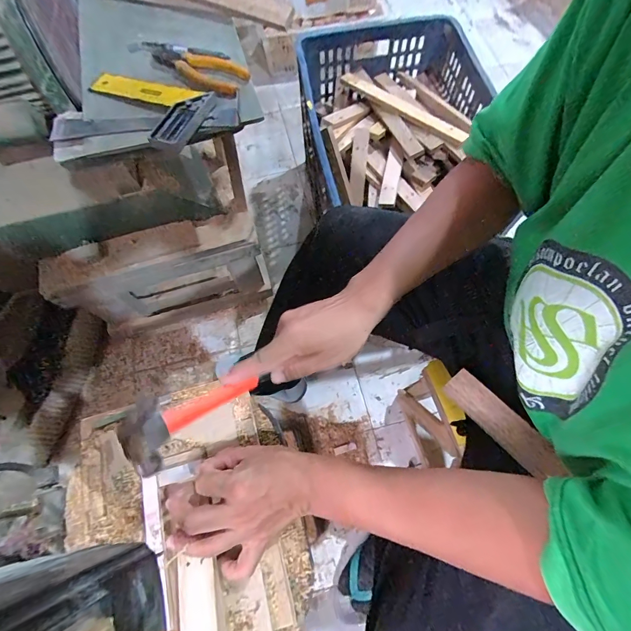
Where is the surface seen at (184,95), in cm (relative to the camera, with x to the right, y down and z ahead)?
(-17.8, -29.9, 47.3)

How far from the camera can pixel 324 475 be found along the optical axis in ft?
1.19

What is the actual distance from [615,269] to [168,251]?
0.70 m

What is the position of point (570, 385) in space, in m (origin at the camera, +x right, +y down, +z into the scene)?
(0.225, 0.062, 0.307)

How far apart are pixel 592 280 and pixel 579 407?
9.9 centimetres

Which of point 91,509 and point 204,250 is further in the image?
point 204,250

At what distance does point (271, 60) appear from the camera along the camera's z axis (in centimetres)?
136.1

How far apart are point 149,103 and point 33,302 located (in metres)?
0.70

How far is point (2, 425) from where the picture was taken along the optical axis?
85.5 cm

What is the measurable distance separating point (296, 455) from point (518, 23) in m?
1.86

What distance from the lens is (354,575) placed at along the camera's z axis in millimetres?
740

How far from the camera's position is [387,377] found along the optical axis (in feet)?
3.08

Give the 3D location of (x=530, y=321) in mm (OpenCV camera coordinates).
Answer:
(193, 6, 313)

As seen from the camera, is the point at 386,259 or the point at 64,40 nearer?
the point at 386,259

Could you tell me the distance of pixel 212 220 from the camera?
2.423 feet

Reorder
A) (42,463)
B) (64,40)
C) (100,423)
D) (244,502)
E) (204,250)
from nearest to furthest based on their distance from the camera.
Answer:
(244,502)
(100,423)
(64,40)
(204,250)
(42,463)

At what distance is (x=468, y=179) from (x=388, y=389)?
25.58 inches

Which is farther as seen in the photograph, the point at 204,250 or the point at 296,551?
the point at 204,250

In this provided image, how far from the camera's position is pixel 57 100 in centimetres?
47.8

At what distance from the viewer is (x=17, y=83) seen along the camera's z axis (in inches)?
20.67

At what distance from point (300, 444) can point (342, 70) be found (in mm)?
1027

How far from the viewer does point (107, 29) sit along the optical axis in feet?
1.87

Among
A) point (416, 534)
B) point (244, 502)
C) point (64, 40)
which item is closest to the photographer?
point (416, 534)
